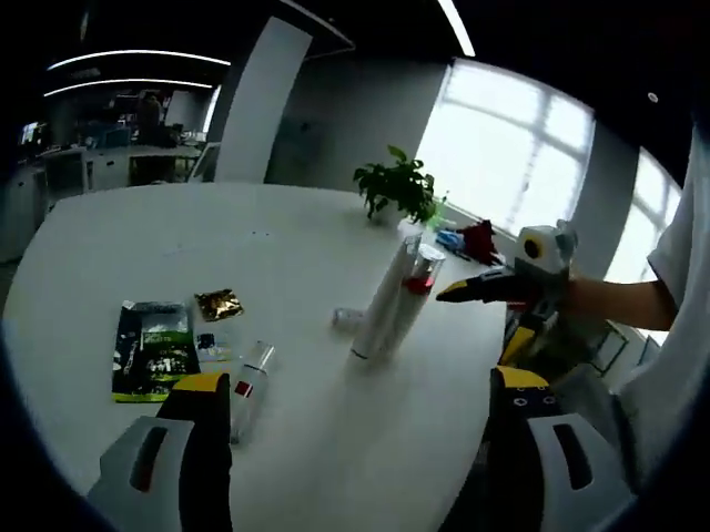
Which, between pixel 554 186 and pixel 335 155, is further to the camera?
pixel 335 155

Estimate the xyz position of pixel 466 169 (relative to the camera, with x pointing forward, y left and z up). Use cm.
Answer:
(209.6, -109.1, 99.4)

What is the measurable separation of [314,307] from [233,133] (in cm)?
266.9

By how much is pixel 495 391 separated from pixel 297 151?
11.876ft

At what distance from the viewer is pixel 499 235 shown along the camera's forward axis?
1.984 metres

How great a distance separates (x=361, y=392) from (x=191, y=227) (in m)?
0.515

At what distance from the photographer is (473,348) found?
40.2cm

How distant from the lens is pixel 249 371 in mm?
196

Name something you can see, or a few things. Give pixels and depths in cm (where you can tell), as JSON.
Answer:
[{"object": "potted plant", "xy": [402, 188], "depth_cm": 92.3}, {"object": "small tube", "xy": [347, 318], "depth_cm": 34.5}, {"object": "white pump bottle", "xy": [421, 279], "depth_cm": 26.6}, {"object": "white table", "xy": [166, 248], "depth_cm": 34.7}, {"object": "green-black sachet", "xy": [153, 347]}, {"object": "small clear bottle", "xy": [249, 385]}]

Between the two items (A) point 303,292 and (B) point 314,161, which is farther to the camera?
(B) point 314,161

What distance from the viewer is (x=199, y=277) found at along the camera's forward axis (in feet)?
1.061

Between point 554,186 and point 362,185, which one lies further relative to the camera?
point 554,186

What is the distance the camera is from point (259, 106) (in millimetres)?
2095

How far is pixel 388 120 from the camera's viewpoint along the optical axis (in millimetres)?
2351

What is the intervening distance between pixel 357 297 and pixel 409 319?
17.2 centimetres

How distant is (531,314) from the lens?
0.200 metres

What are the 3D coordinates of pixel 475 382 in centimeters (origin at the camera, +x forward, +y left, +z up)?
(31.5, -18.7, -19.1)

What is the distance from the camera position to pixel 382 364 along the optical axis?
12.06 inches
